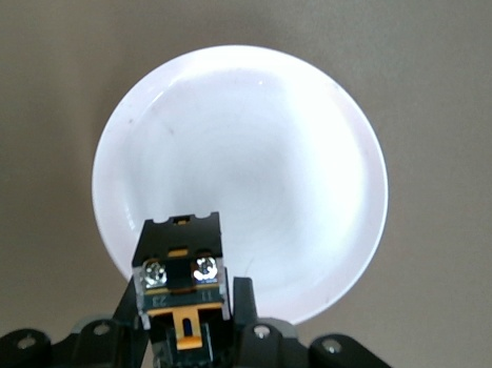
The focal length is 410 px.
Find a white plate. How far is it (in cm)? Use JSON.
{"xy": [243, 133], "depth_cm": 25.9}
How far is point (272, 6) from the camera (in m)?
0.25
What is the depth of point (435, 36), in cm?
23.8
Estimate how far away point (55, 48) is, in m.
0.27
